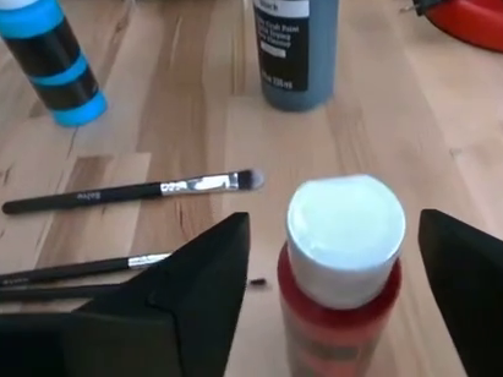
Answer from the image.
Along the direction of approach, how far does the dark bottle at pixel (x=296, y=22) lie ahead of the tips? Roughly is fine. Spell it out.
Thirteen centimetres
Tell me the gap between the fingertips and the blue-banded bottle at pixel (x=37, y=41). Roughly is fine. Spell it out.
Twenty centimetres
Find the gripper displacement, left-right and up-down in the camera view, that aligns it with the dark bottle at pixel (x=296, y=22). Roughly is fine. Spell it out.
Left: two centimetres / up: five centimetres
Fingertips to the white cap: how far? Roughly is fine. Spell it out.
Three centimetres
